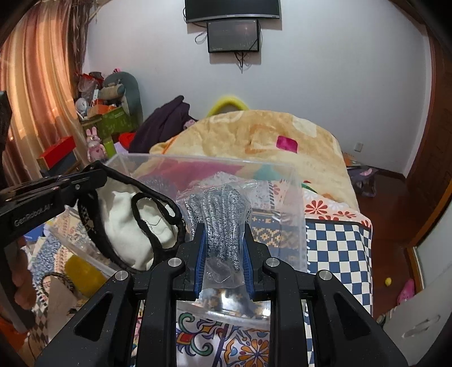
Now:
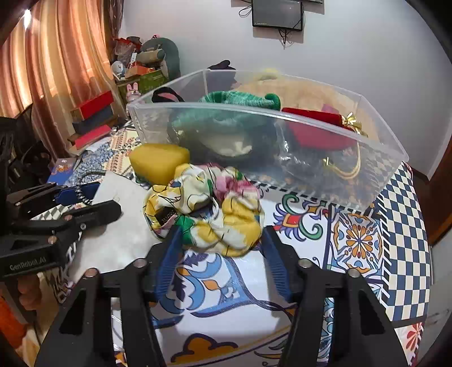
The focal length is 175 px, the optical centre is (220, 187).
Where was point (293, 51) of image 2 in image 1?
[251, 74]
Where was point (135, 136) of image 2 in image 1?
[75, 226]
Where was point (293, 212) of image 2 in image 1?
[187, 331]
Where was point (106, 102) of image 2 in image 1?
[69, 149]
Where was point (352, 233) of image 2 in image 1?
[249, 348]
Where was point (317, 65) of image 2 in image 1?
[276, 85]
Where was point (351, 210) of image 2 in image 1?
[254, 326]
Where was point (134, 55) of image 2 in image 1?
[96, 92]
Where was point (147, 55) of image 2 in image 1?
[108, 91]
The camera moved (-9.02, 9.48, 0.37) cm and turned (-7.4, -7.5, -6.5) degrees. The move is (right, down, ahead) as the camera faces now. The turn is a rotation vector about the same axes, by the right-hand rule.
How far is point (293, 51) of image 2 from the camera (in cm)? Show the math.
Same point in image 1: (251, 74)
Lens distortion: too large to triangulate
Estimated depth ≈ 99.8 cm
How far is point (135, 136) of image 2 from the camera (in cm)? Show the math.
Same point in image 1: (75, 226)
Lens distortion: too large to triangulate
Estimated depth ≈ 26.0 cm
